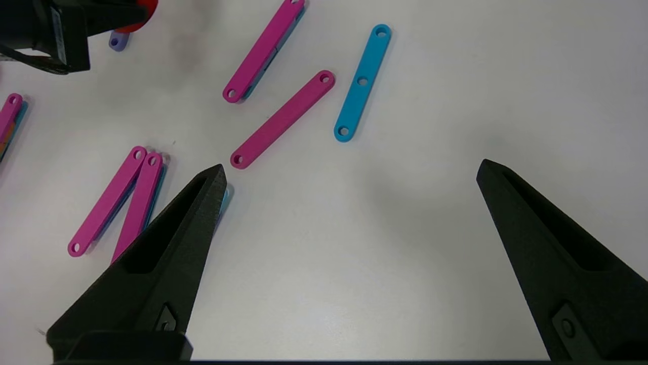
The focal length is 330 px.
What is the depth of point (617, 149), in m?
0.253
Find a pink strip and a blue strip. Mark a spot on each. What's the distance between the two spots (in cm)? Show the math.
Pink strip: at (320, 84), depth ≈ 30.8 cm
Blue strip: at (352, 110), depth ≈ 29.7 cm
Offset in the image plane ≈ 3.9 cm
Depth offset = 30.8 - 29.7 = 1.1 cm
Distance = √(offset in the image plane² + depth offset²) = √(3.9² + 1.1²) = 4.1 cm
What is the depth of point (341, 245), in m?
0.283
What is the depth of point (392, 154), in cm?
28.9
